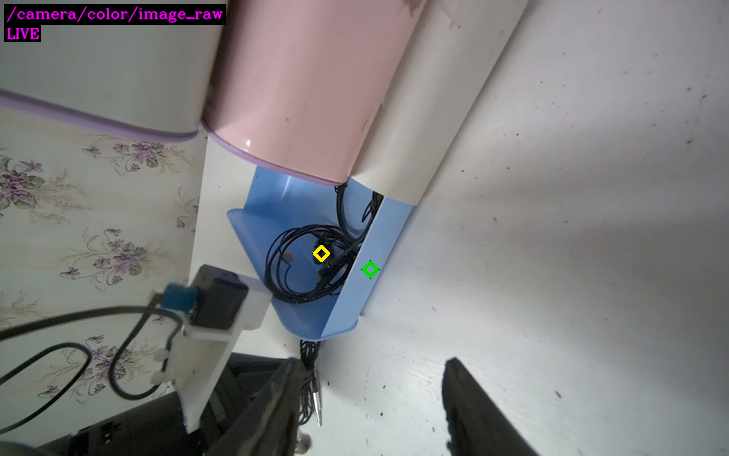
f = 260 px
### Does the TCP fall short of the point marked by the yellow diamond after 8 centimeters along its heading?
Yes.

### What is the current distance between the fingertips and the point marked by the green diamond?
10.2 centimeters.

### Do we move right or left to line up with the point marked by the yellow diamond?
Left.

